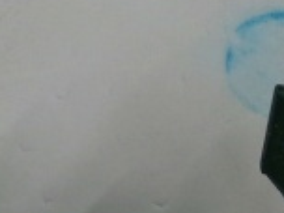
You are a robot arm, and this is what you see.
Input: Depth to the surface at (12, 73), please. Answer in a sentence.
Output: Seen from the camera, the surface at (12, 73) lies at a depth of 15.8 cm.
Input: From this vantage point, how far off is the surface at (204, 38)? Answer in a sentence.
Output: From the lens, the surface at (204, 38) is about 16.0 cm away.
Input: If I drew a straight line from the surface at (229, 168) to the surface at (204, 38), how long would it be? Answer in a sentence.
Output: The distance from the surface at (229, 168) to the surface at (204, 38) is 5.4 cm.
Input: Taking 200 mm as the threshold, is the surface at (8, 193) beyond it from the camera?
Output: No
